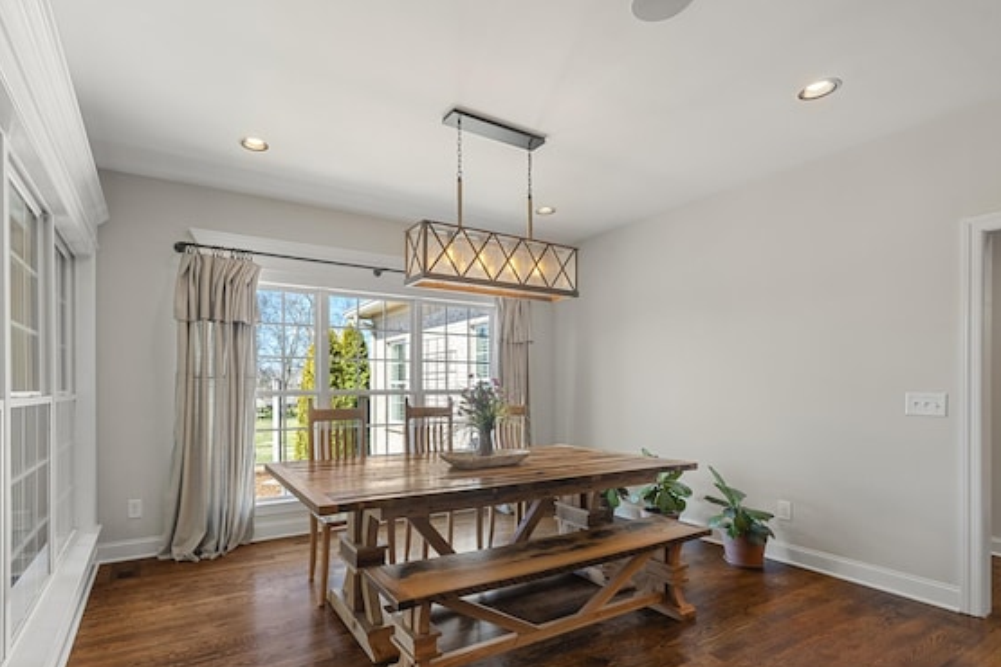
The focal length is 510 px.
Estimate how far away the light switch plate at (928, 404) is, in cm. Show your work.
Opposite edges: (904, 403), (947, 405)
Actual size: about 23.3 cm
Size in pixels = sqrt((947 - 904)^2 + (405 - 403)^2) = 43 px
Depth = focal length * actual size / size in pixels = 510 * 23.3 / 43 = 276.3 cm
